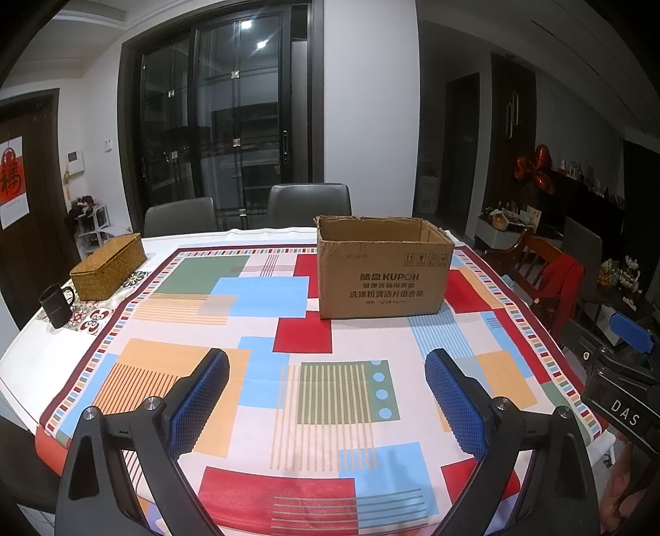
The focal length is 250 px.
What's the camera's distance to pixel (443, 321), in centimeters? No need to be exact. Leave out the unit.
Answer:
45
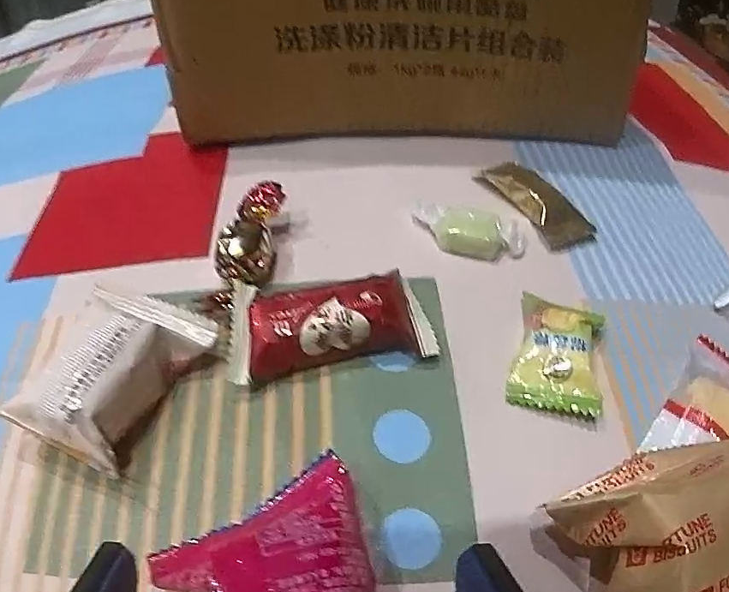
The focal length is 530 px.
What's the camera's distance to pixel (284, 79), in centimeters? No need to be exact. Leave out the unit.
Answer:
23
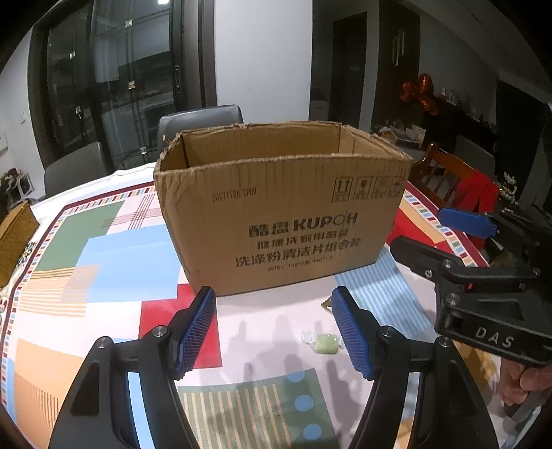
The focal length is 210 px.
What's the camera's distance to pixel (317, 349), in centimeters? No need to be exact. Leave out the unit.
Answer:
18
